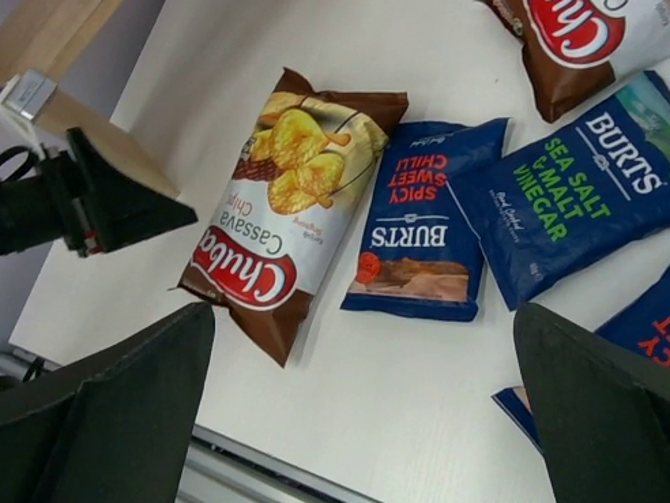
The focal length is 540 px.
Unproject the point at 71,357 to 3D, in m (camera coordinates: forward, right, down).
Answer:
(0.720, -0.345, 0.139)

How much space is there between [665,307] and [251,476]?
383mm

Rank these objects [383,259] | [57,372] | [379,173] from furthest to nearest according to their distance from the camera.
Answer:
1. [379,173]
2. [383,259]
3. [57,372]

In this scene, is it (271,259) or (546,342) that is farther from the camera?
(271,259)

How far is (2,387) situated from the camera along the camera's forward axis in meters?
0.552

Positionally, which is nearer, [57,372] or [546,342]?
[57,372]

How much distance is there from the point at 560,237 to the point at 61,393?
1.244ft

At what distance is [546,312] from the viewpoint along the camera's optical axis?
0.126 m

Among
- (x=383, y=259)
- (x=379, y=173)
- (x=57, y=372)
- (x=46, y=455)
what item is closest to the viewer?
(x=46, y=455)

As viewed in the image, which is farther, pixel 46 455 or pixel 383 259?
pixel 383 259

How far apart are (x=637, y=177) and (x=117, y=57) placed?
86.2 cm

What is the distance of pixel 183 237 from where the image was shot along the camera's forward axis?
0.686m

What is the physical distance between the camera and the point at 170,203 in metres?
0.473

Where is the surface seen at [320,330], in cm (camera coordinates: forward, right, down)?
(52.3, -1.3, 7.7)

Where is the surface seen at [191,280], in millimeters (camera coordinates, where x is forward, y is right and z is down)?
(571, -150, 30)

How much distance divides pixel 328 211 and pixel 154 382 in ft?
1.317

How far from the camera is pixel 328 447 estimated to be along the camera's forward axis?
0.476 meters

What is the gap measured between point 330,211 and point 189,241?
24.3 centimetres

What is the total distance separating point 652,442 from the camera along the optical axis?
75mm

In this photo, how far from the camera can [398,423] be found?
449mm

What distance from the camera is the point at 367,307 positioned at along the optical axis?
0.487m

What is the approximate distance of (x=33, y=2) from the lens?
643 mm

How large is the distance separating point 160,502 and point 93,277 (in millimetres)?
710
